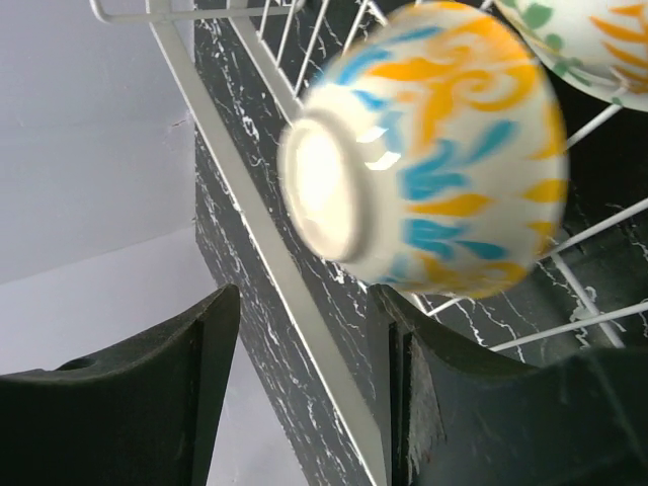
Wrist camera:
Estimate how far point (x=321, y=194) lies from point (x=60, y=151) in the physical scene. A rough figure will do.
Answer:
Looks like 63 cm.
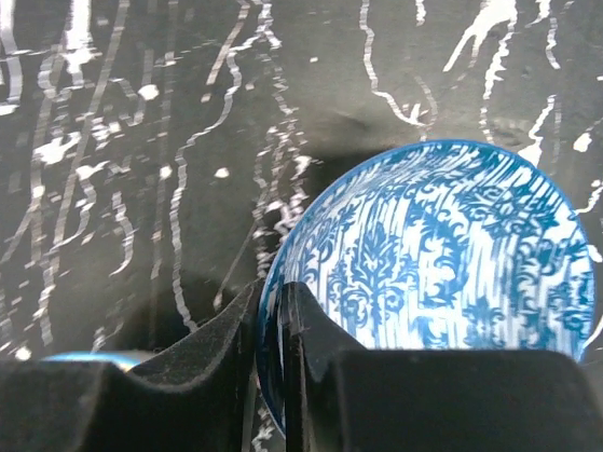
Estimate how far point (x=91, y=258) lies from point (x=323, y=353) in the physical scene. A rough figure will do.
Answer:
Looks like 16 cm.
